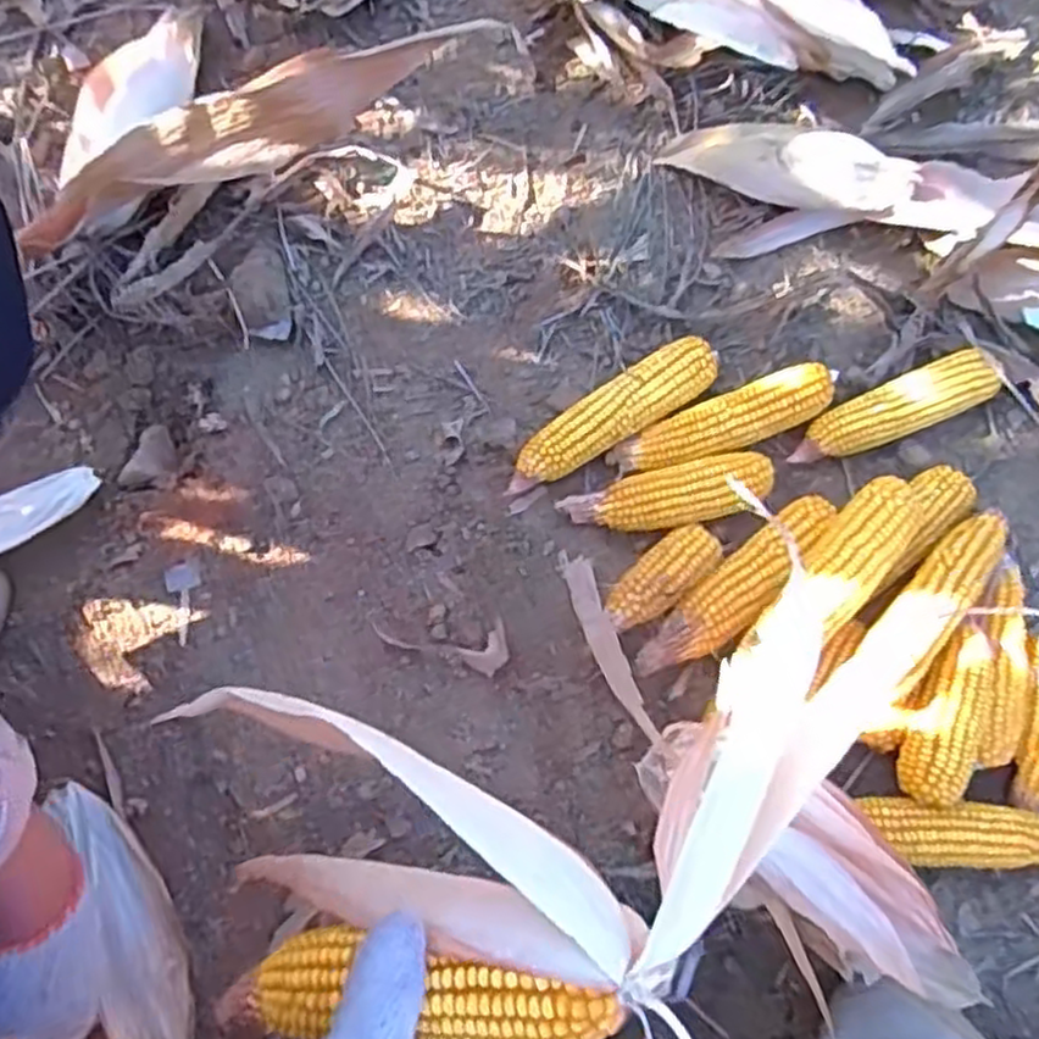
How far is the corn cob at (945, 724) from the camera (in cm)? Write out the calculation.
Opposite edges: (974, 621), (925, 805)
Physical span ≈ 13.8 cm
Apparent span = √((974 − 925)² + (805 − 621)²) = 190 px
Focal length ≈ 890 px
Depth = focal length × physical span ÷ apparent span = 890 × 13.8 ÷ 190 = 64.6 cm
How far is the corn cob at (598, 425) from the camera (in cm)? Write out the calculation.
Opposite edges: (511, 479), (718, 356)
Physical span ≈ 19.1 cm
Apparent span = √((718 − 511)² + (479 − 356)²) = 241 px
Depth = focal length × physical span ÷ apparent span = 890 × 19.1 ÷ 241 = 70.5 cm
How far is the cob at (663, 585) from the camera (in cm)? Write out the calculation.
Opposite edges: (612, 623), (711, 532)
Physical span ≈ 10.3 cm
Apparent span = √((711 − 612)² + (623 − 532)²) = 134 px
Depth = focal length × physical span ÷ apparent span = 890 × 10.3 ÷ 134 = 68.4 cm
